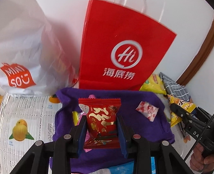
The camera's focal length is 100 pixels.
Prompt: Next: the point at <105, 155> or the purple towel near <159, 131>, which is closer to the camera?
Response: point at <105, 155>

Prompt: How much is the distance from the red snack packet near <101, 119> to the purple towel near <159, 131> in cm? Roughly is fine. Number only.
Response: 28

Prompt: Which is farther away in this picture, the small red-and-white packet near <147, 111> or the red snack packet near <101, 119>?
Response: small red-and-white packet

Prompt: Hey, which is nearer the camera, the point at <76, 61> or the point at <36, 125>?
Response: point at <36, 125>

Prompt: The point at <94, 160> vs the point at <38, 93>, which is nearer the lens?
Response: point at <94, 160>

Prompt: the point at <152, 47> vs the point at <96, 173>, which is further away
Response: point at <152, 47>

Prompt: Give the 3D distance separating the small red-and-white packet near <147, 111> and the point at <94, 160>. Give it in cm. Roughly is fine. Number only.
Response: 22

